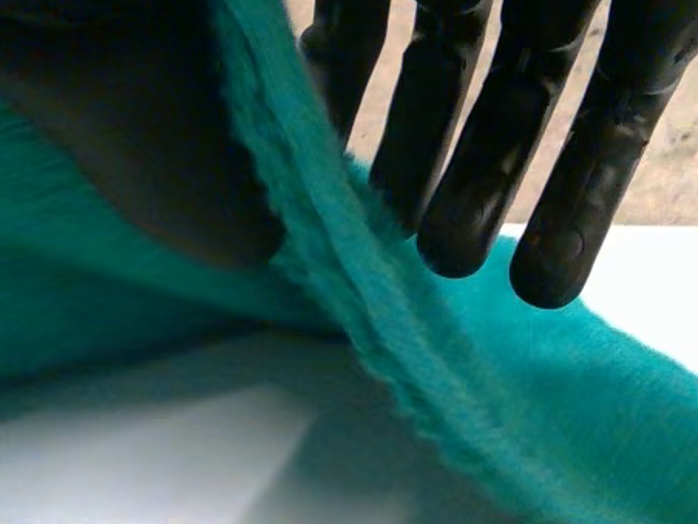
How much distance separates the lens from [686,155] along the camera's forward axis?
519mm

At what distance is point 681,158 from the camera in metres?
0.521

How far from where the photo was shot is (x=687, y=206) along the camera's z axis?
52.7 cm

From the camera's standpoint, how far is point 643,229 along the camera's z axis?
51.1 centimetres

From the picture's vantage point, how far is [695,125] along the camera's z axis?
0.513m

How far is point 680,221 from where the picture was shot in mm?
532
